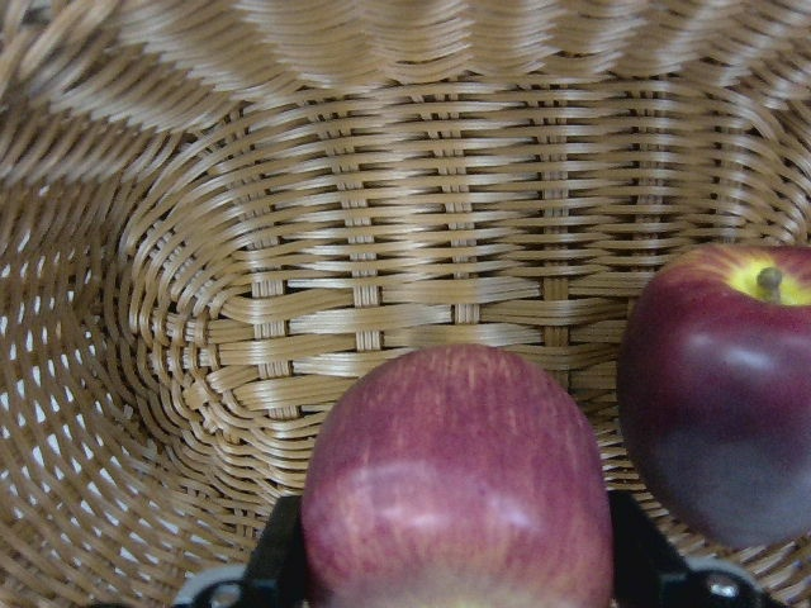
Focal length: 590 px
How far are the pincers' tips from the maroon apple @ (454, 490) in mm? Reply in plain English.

From the fingertips, the distance to the maroon apple @ (454, 490) comes to 49 mm.

